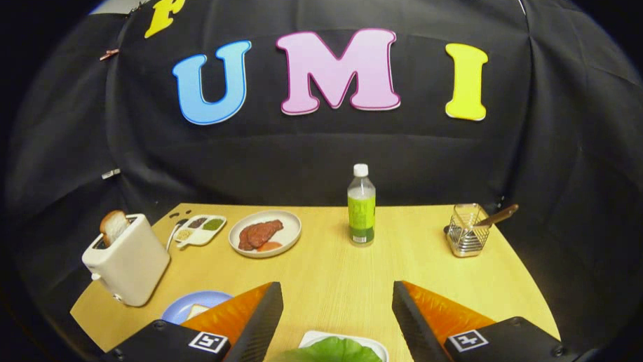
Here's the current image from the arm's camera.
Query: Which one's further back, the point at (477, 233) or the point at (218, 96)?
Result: the point at (218, 96)
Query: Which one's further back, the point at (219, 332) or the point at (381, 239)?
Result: the point at (381, 239)
